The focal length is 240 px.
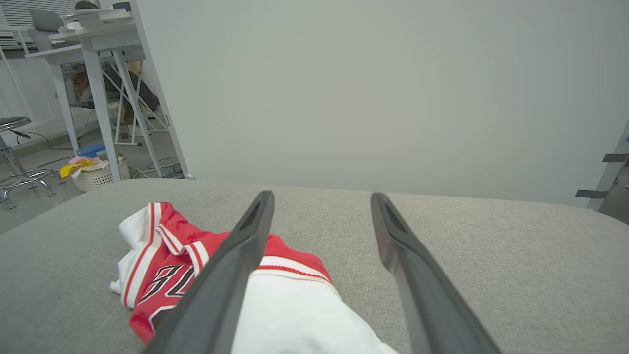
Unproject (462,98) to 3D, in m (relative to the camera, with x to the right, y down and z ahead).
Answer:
(0.329, -0.175, 0.531)

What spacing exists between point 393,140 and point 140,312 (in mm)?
583

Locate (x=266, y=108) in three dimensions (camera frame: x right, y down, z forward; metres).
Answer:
(-0.134, -0.192, 0.673)

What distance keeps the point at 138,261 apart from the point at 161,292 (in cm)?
8.2

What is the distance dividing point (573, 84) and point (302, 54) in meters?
0.576

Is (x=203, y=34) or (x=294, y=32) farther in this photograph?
(x=203, y=34)

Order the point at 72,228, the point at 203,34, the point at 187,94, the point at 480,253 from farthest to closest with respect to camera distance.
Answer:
the point at 187,94
the point at 203,34
the point at 72,228
the point at 480,253

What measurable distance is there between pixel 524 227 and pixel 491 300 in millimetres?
168

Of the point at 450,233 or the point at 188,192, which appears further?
the point at 188,192

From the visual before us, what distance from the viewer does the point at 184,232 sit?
0.318m

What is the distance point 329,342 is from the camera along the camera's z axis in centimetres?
15.7

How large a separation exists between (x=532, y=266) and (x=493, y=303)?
0.286 ft

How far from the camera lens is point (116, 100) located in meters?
2.243

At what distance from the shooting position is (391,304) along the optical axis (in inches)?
9.33

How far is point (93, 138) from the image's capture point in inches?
90.04

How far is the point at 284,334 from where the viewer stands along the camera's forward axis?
15.9cm

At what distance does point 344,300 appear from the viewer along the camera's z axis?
24.2 cm

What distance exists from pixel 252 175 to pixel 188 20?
1.516ft

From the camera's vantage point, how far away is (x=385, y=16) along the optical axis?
50.1 cm

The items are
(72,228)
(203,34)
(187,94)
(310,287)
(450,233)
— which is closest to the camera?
(310,287)

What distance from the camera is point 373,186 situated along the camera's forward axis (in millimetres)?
682

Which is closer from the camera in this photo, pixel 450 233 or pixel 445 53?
pixel 450 233

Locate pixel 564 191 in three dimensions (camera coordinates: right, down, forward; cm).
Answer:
(59.8, 3.5, 55.6)
